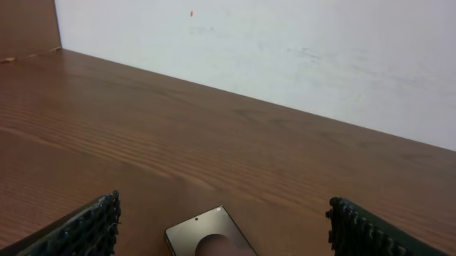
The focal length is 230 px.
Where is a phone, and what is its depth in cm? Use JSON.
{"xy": [208, 235], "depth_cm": 25.2}
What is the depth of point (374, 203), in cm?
37.0
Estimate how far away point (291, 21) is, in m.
0.512
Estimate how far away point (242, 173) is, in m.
0.364
